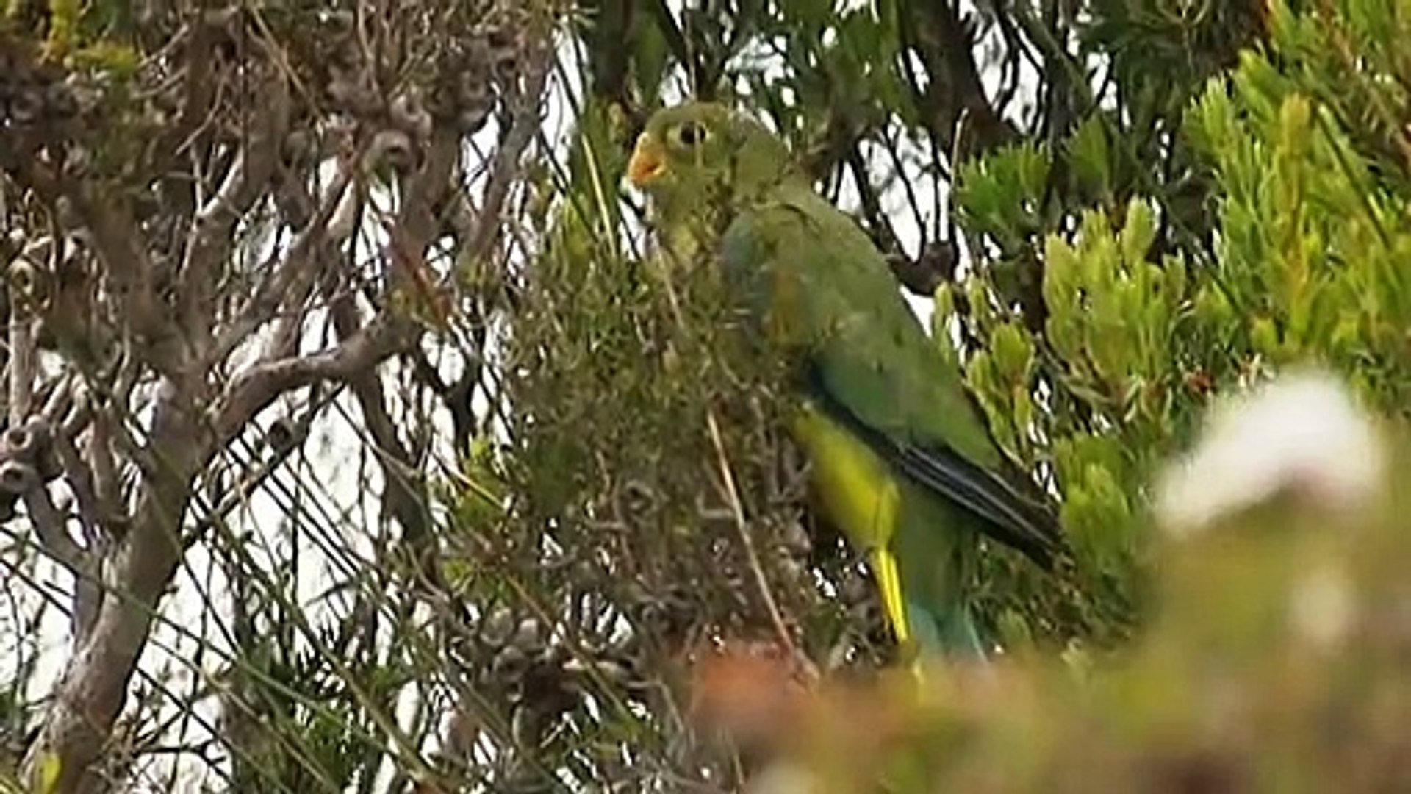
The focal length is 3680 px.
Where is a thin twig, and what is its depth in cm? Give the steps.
Pixel: (745, 534)
Edges: (705, 413), (791, 656)
Size in pixels = √((791 - 705)² + (656 - 413)²) = 258 px
True size ≈ 6.2 cm
Depth = focal length × true size / size in pixels = 3680 × 6.2 / 258 = 88.4 cm
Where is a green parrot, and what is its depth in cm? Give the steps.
Pixel: (848, 370)
Edges: (683, 108), (979, 654)
Size in pixels = √((979 - 683)² + (654 - 108)²) = 621 px
True size ≈ 19.2 cm
Depth = focal length × true size / size in pixels = 3680 × 19.2 / 621 = 113.8 cm
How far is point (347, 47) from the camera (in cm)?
98.8
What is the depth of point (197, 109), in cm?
97.5
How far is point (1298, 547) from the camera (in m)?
0.560
